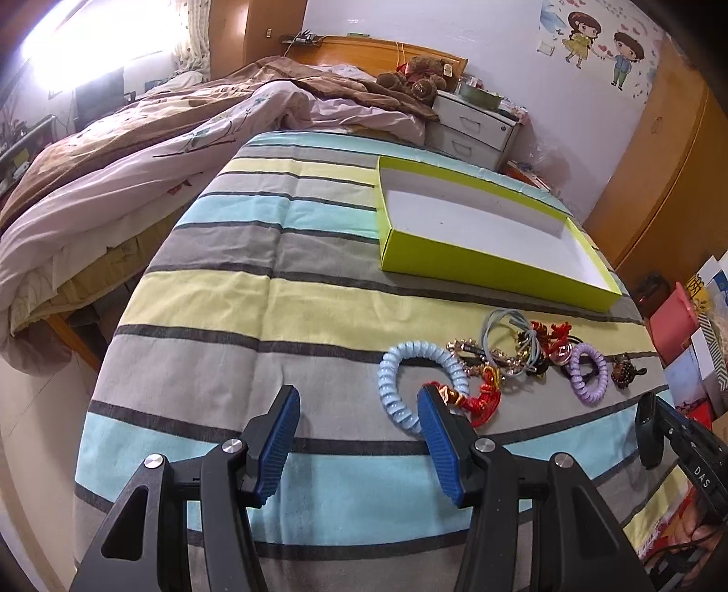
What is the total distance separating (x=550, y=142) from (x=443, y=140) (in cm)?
69.9

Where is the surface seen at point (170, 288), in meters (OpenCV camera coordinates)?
(-0.122, -0.019, 0.148)

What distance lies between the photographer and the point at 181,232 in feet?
0.60

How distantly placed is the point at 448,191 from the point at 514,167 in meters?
1.34

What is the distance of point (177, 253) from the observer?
0.552 feet

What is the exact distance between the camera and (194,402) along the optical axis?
115 millimetres

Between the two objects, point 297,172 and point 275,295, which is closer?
point 275,295

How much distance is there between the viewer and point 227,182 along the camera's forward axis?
237 millimetres

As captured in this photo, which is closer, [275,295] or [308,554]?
[308,554]

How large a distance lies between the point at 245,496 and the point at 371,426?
3.07 inches

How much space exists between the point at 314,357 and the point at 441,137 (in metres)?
1.38

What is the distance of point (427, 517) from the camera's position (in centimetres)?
10.4

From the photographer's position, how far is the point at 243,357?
0.445 feet

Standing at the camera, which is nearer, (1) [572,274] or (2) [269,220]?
(2) [269,220]

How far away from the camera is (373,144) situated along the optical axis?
356 mm

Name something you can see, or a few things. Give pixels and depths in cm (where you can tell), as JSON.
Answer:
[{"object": "red knot", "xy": [482, 401], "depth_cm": 13.6}, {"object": "blue coil", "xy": [412, 369], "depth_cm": 15.4}, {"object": "grey ties", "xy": [510, 337]}, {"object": "gold chain", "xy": [473, 353]}]

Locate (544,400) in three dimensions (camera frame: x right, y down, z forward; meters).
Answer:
(0.126, 0.056, 0.156)

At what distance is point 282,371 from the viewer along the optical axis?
0.451ft
